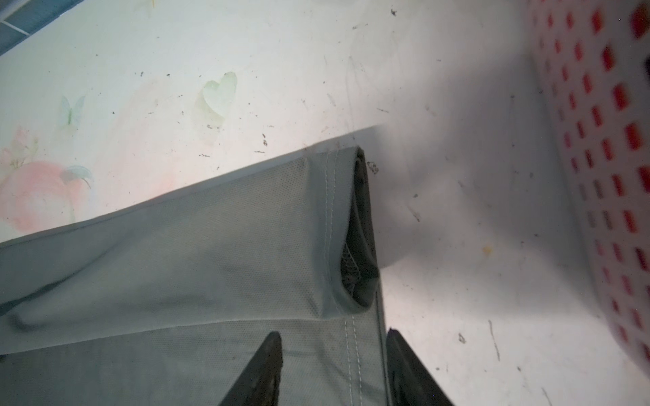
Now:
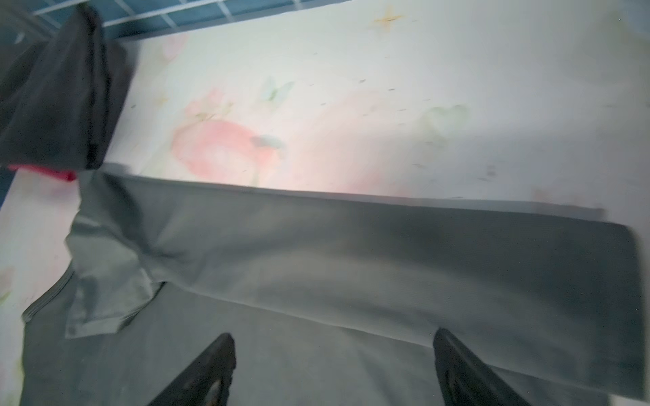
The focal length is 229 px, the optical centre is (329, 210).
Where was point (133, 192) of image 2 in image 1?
out of view
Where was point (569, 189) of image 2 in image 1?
[330, 137]
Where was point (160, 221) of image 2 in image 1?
[3, 292]
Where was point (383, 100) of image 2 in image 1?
[163, 90]
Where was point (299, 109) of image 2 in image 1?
[94, 126]
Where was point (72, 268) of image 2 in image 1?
out of view
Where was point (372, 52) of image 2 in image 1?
[145, 35]
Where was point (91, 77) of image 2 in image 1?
out of view
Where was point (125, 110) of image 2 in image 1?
out of view
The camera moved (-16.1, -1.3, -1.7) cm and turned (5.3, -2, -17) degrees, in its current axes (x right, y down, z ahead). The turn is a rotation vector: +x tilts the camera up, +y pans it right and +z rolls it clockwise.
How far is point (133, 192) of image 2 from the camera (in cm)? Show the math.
Same point in image 1: out of view, so can't triangulate
Depth ≈ 31.2 cm
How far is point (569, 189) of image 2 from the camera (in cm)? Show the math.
Same point in image 1: (330, 137)
Lens distortion: small
Without the rotation = (330, 137) rotated by (-5.3, 2, 17) degrees = (356, 164)
Disparity in x = 356 − 569 = -213 px
Pixels from centre = 356 − 329 = 27 px
Depth = (focal length × move right − pixels from centre × move ahead) / disparity = (229 × (-16.1) − 27 × (-1.7)) / (-213) = (-3686.9 − (-45.9)) / (-213) = -3641 / (-213) = 17.1 cm
